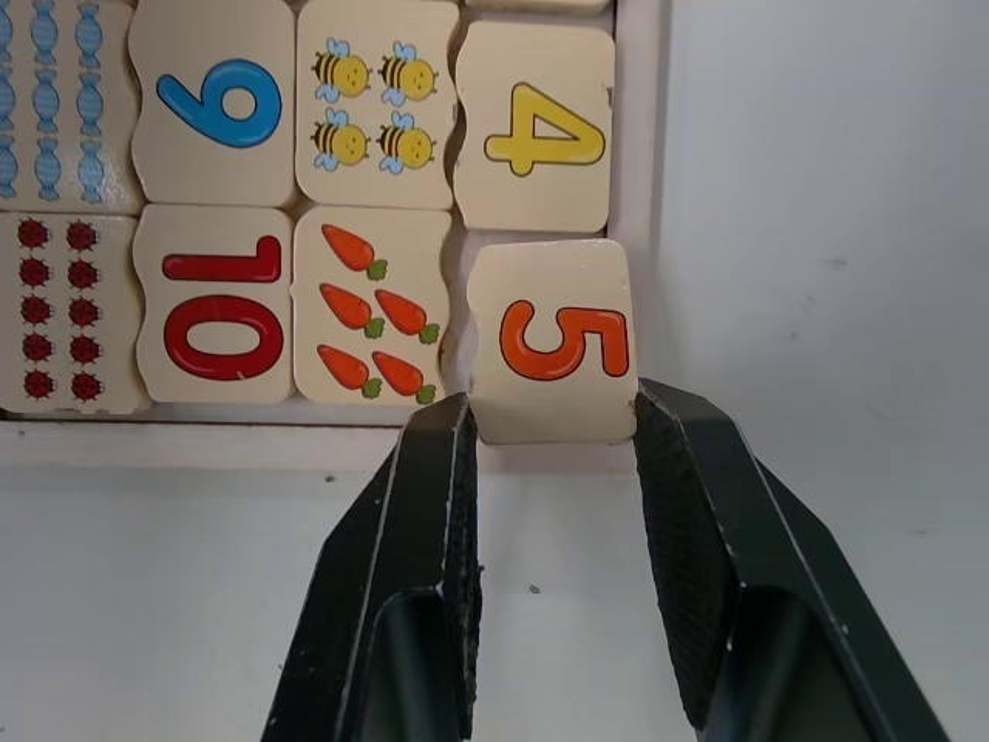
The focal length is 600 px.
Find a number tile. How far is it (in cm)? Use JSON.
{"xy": [533, 166], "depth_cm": 10.5}
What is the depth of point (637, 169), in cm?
10.7
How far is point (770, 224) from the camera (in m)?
0.111
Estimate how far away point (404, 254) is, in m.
0.107
